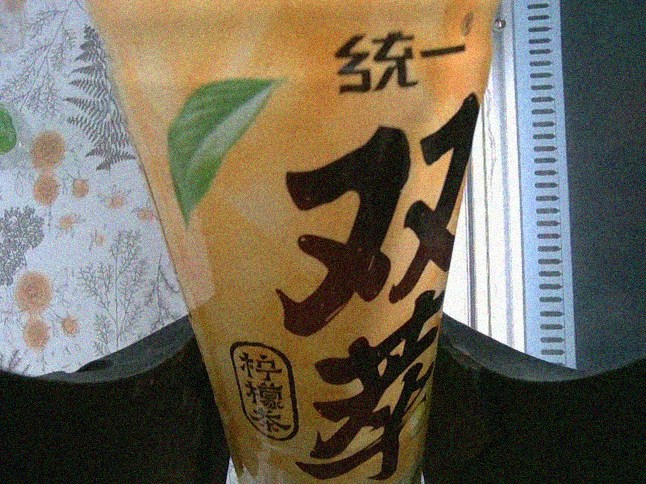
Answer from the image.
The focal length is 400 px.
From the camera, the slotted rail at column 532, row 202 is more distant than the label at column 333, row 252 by 29.2 cm.
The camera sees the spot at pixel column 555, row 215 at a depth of 34.2 cm.
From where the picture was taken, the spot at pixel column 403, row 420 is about 8.1 cm away.
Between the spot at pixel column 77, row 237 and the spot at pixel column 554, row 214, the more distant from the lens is the spot at pixel column 77, row 237.
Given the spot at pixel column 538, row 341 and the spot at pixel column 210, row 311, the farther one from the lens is the spot at pixel column 538, row 341.
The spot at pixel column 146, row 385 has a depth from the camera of 6.5 cm.
